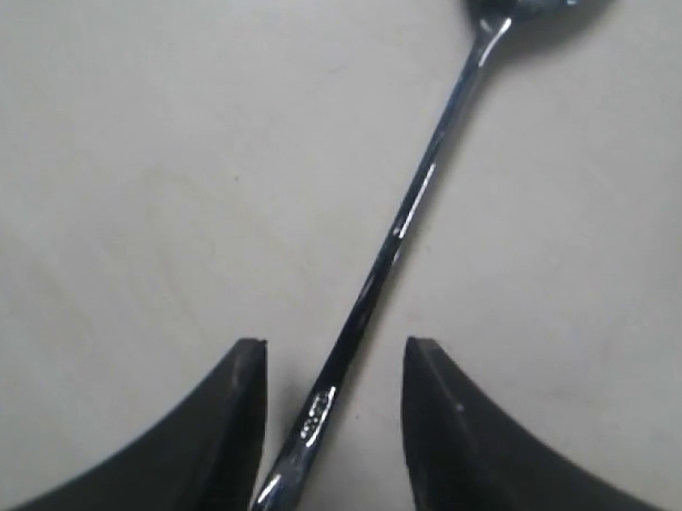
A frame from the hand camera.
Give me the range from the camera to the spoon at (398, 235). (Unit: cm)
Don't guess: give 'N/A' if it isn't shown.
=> 13.4 cm
